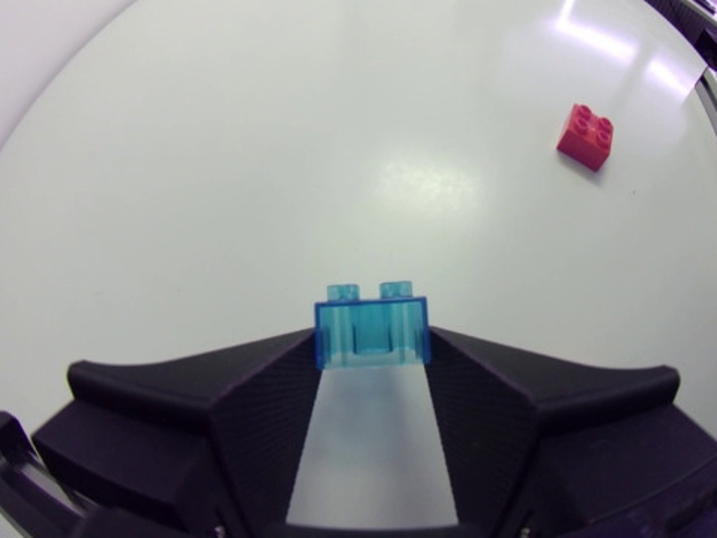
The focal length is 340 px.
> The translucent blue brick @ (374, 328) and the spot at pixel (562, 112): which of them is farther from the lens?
The farther one is the spot at pixel (562, 112).
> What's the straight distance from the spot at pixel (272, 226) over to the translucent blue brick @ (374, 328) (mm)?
It's about 98 mm.
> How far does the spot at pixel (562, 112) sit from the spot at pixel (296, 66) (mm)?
195 mm or so.
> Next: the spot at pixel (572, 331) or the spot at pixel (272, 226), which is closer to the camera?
The nearer one is the spot at pixel (572, 331).
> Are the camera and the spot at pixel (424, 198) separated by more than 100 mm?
yes
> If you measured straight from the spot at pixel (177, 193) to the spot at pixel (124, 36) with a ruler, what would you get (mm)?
Somewhere around 350 mm.
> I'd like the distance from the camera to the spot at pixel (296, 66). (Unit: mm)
Maybe 215 mm.
